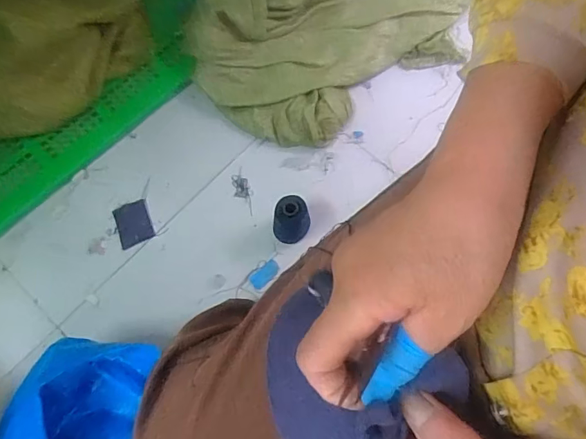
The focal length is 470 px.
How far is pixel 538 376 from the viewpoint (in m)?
0.246

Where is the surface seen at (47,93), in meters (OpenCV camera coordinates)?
(-0.449, -0.231, 0.858)

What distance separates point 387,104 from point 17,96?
2.238 feet

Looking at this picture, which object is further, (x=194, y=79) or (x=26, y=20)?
(x=194, y=79)

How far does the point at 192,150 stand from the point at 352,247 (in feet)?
2.352

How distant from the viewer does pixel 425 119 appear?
35.87 inches

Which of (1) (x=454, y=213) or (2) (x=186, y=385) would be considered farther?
(2) (x=186, y=385)

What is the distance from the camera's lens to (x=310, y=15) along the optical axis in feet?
3.076

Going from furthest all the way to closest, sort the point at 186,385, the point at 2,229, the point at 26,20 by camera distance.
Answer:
the point at 2,229 → the point at 26,20 → the point at 186,385

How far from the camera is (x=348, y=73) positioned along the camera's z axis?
0.897 metres

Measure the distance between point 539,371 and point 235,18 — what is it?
2.682 ft

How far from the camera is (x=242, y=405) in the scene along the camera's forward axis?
0.987 feet

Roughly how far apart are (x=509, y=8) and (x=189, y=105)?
751mm

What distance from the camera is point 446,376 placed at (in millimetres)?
233

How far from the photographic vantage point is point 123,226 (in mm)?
858

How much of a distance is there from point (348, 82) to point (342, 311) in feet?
2.480

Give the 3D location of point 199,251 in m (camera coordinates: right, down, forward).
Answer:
(-0.167, 0.057, 0.840)

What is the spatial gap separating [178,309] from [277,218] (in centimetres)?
24.5

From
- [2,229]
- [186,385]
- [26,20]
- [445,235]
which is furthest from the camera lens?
[2,229]

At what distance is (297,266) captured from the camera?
37.2 cm

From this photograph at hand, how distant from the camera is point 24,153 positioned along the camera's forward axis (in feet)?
2.861

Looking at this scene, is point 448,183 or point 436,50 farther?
point 436,50

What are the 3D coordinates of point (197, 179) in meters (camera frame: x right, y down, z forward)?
(-0.181, -0.076, 0.884)
